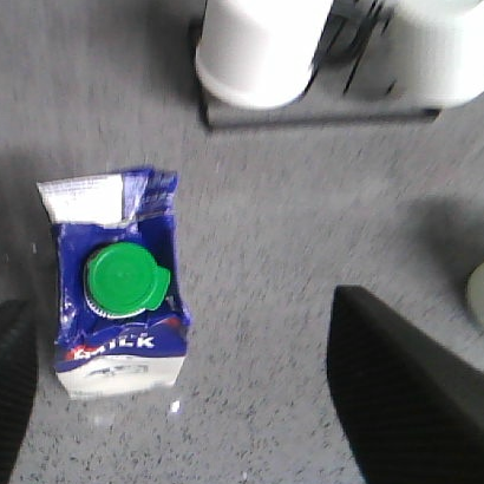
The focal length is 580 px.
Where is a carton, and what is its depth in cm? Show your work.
Position in the image: (118, 283)
Edges: (58, 287), (177, 277)
Span in the image = √((177 − 58)² + (287 − 277)²) = 119 px
Physical span ≈ 5.2 cm
Distance = focal length × physical span ÷ span in the image = 580 × 5.2 ÷ 119 = 25.3 cm
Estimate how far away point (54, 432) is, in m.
0.40
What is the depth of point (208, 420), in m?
0.41
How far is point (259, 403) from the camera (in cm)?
42.2
